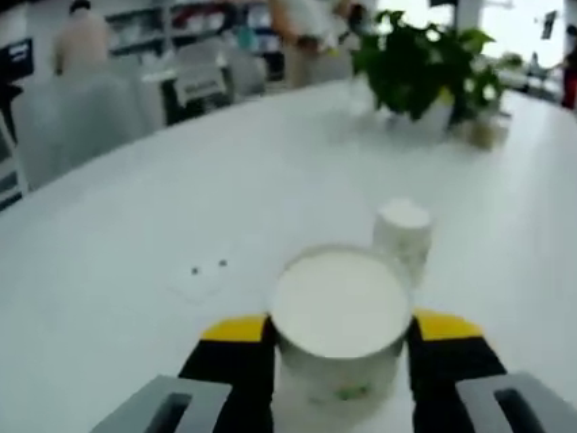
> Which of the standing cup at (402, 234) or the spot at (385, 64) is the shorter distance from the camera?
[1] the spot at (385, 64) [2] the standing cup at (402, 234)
[2] the standing cup at (402, 234)
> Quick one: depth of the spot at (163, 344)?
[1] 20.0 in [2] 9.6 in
[2] 9.6 in
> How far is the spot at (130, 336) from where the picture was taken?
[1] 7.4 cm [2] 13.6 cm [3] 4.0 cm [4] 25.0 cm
[4] 25.0 cm
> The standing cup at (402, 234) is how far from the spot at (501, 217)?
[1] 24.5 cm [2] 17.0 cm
[1] 24.5 cm
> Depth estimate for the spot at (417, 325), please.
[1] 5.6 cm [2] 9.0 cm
[2] 9.0 cm
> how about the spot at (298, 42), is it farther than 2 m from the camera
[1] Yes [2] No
[2] No
